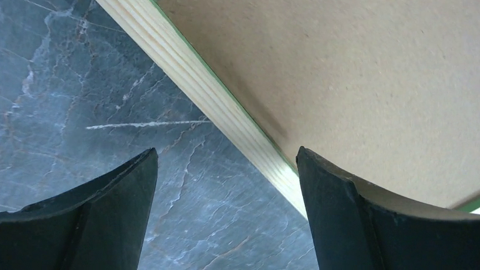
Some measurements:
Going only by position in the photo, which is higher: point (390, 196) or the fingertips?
The fingertips.

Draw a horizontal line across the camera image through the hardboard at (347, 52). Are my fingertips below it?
Yes.

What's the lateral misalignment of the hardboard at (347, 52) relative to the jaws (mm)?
65 mm right.

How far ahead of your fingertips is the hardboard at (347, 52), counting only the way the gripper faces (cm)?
Approximately 4.0 cm.

